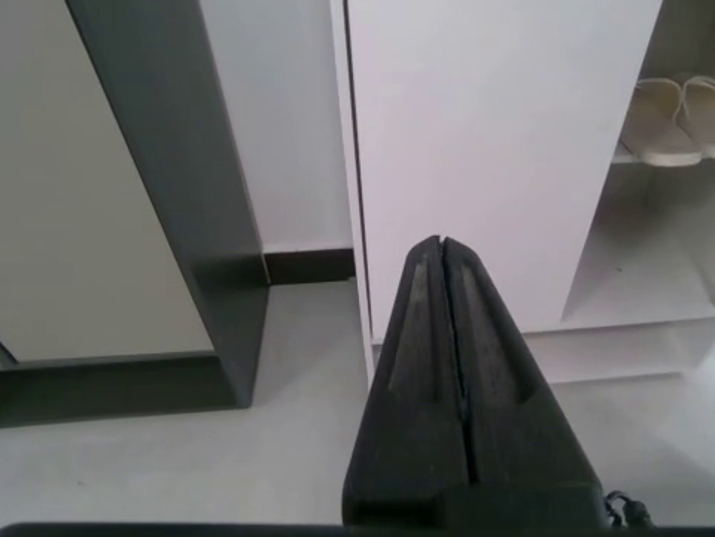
> distance camera the spot at <134, 406>
Measure in cm.
Around 66.7 cm
> In this picture, how far from the camera is the dark grey cabinet at <166, 164>? Measure in cm.
Around 46.4 cm
> Where along the depth axis is the spot at <194, 36>, counting from the camera? Measure in cm.
Around 55.9 cm
